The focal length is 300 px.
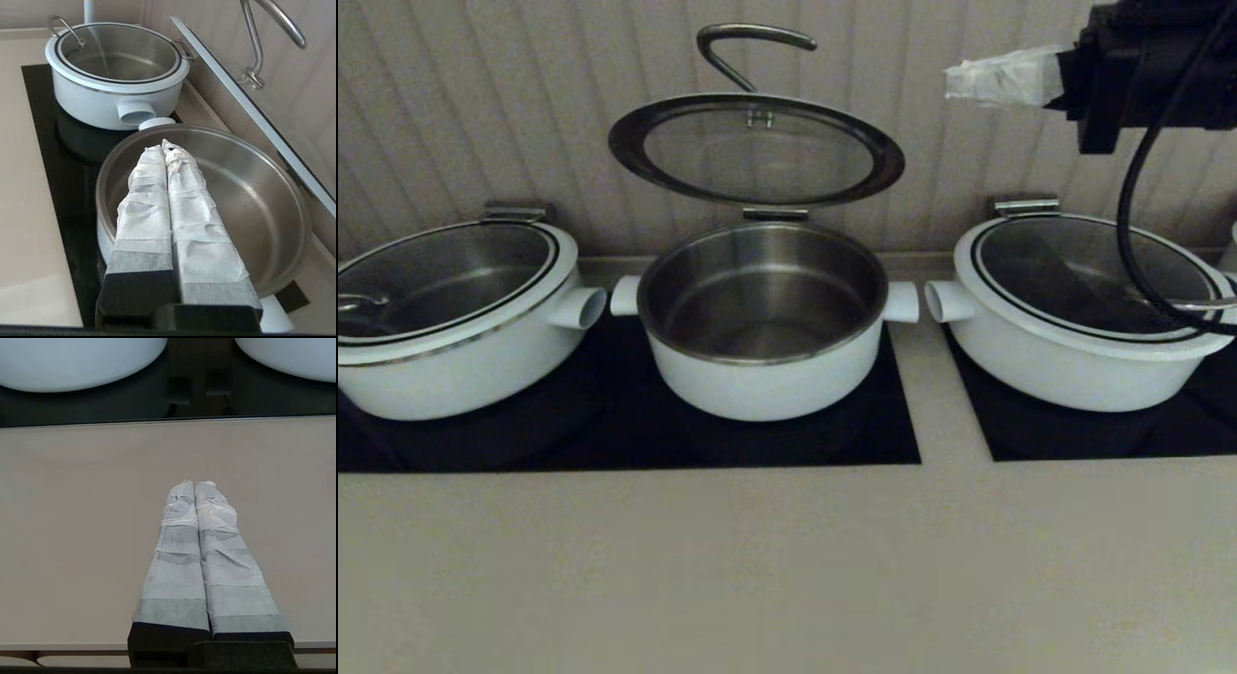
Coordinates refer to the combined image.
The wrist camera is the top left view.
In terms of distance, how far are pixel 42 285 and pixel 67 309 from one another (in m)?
0.053

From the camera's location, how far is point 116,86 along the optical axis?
60.5 centimetres

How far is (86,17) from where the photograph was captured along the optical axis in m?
0.896

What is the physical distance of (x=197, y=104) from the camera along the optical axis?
2.650 ft

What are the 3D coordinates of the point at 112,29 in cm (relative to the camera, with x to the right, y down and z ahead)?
(-15.2, -37.9, 81.0)

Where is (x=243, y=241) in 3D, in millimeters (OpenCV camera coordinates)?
(127, 126, 529)

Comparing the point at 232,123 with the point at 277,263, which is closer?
the point at 277,263

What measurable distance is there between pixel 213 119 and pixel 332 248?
0.379 metres

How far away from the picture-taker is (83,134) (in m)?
0.667

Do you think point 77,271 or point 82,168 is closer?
point 77,271

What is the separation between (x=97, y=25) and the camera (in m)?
0.791

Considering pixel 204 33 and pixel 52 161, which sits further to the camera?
pixel 204 33

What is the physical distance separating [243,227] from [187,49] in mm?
467

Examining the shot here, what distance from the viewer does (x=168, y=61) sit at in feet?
2.493

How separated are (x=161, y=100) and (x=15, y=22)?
2.087 ft

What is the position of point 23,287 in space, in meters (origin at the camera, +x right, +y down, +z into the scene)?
(-0.213, 0.176, 0.423)

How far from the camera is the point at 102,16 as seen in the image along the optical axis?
3.368 feet

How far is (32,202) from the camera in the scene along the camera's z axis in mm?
524

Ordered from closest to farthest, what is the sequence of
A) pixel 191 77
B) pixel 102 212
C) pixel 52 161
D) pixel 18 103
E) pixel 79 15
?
pixel 102 212 < pixel 52 161 < pixel 18 103 < pixel 191 77 < pixel 79 15

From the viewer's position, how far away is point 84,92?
62.8cm

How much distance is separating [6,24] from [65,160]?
2.072 feet

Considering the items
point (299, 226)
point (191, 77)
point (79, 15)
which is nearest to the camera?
point (299, 226)

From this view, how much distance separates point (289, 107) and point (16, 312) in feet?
1.888
